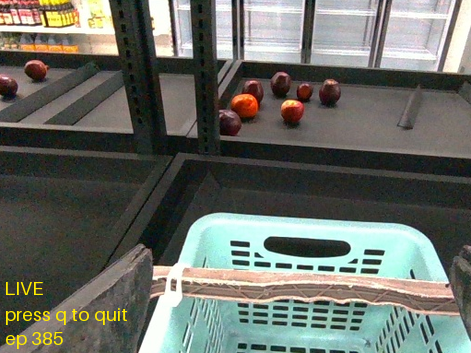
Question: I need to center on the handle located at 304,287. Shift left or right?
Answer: Right

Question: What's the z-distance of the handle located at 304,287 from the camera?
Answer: Roughly 219 mm

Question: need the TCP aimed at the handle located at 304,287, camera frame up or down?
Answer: Down

